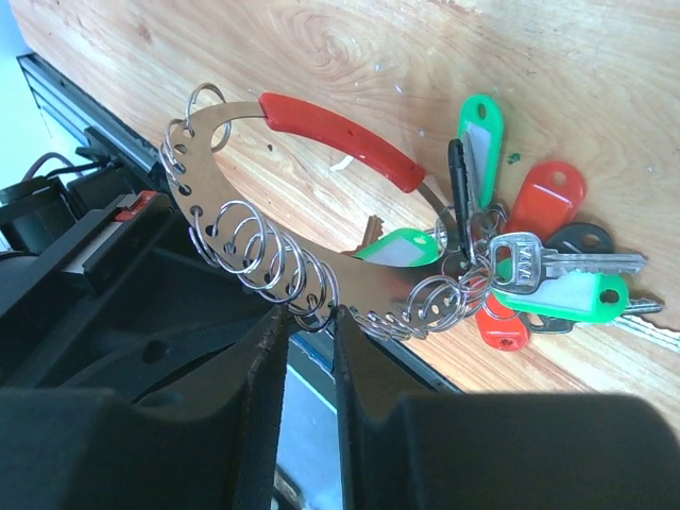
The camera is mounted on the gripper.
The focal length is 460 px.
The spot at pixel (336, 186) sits 268 mm from the camera.
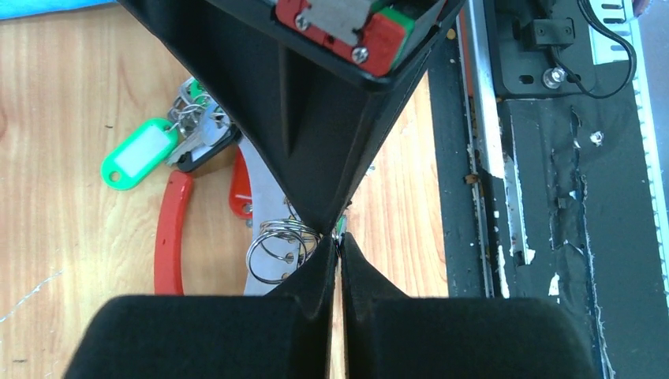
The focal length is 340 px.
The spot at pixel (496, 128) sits 229 mm from the camera.
